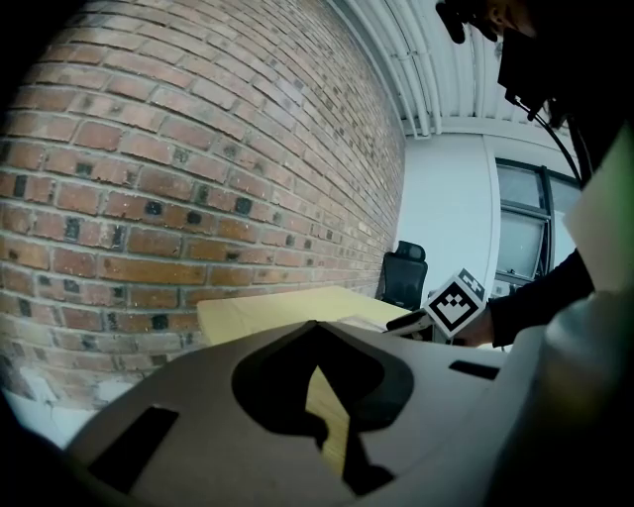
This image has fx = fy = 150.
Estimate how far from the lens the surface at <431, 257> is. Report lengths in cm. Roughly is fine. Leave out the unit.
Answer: 144
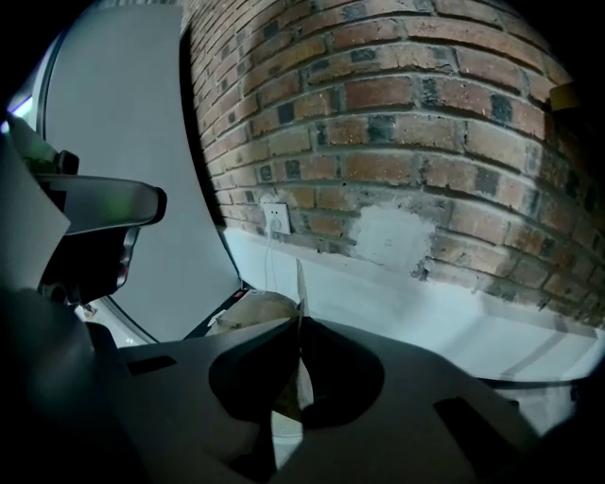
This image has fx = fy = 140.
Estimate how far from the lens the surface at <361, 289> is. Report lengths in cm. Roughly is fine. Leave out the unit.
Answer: 31
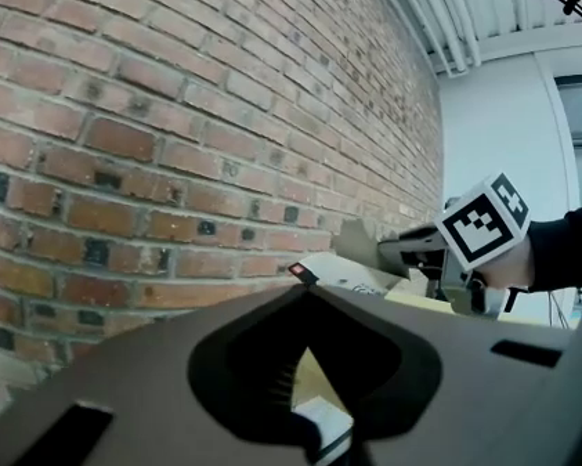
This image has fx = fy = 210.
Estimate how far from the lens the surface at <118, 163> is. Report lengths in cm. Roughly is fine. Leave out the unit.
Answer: 26
